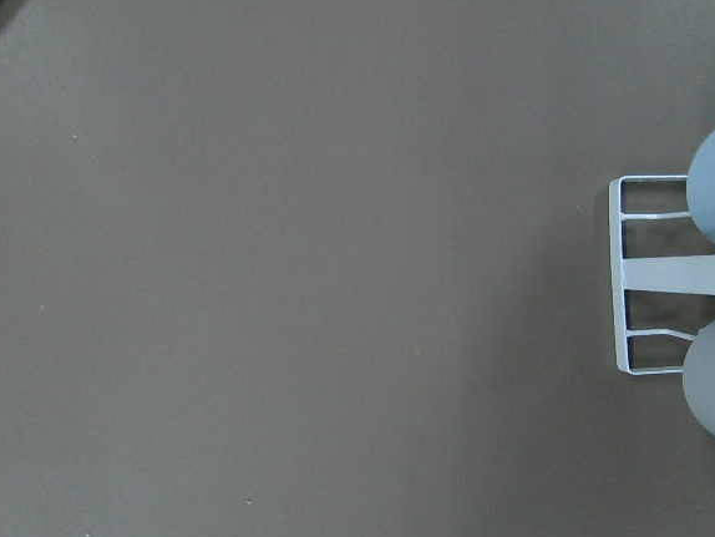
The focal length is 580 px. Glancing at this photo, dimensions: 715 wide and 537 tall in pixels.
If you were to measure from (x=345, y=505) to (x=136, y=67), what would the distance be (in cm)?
32.6

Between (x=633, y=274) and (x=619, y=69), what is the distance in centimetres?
14.4

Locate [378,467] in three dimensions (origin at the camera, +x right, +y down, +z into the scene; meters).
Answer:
(0.014, 0.134, 0.389)

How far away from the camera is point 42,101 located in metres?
0.386

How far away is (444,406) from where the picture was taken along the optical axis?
392mm

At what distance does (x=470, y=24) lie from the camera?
39.7cm

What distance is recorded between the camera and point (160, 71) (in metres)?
0.389

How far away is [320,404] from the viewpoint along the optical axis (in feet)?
1.275

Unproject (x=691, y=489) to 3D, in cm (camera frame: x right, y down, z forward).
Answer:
(22.7, 15.0, 39.6)

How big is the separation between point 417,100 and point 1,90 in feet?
0.922

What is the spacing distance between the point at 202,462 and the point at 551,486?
23.5cm

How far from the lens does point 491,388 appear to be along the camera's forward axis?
1.289 feet

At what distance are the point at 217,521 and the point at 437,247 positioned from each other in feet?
0.773

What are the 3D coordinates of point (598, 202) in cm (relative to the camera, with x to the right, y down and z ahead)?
(16.4, -4.5, 39.8)

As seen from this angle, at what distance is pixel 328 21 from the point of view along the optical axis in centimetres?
39.4

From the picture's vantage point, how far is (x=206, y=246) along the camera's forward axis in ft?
1.274

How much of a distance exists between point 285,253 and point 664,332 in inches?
10.21

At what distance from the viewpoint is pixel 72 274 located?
1.262ft
